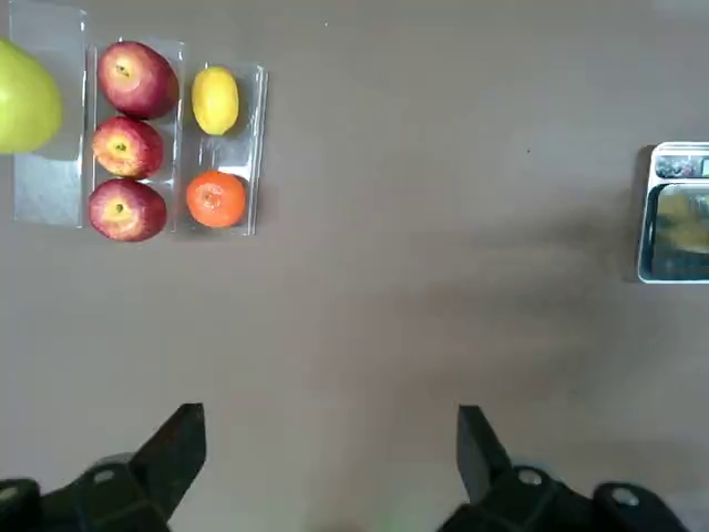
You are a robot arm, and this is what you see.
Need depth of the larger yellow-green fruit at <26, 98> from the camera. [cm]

Around 40.6cm

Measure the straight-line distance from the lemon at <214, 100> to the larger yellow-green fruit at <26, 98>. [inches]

Around 7.6in

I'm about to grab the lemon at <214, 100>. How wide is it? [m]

Around 0.059m

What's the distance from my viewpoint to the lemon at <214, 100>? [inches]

Around 20.9in

